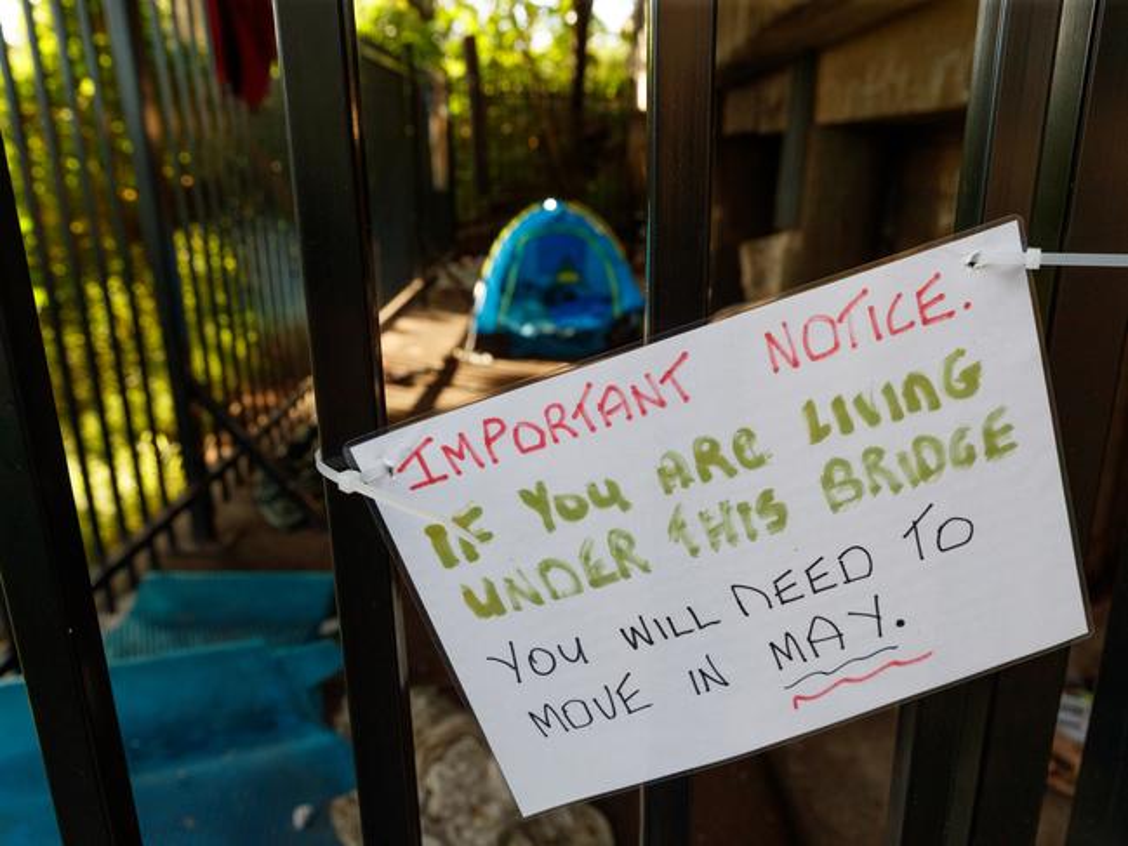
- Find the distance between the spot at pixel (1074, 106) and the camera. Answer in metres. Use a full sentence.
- The spot at pixel (1074, 106) is at a depth of 0.542 metres.
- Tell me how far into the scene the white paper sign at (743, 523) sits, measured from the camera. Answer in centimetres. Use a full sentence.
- From the viewpoint of this photo, the white paper sign at (743, 523) is 55.0 centimetres away.
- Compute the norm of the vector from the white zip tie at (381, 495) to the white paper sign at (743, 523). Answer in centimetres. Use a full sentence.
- In the real scene, the white zip tie at (381, 495) and the white paper sign at (743, 523) are separated by 16.2 centimetres, point to point.
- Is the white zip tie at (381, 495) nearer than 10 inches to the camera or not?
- No.
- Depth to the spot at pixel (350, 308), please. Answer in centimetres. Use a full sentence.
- From where the picture was taken, the spot at pixel (350, 308) is about 54.0 centimetres away.
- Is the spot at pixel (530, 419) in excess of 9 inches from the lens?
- Yes.
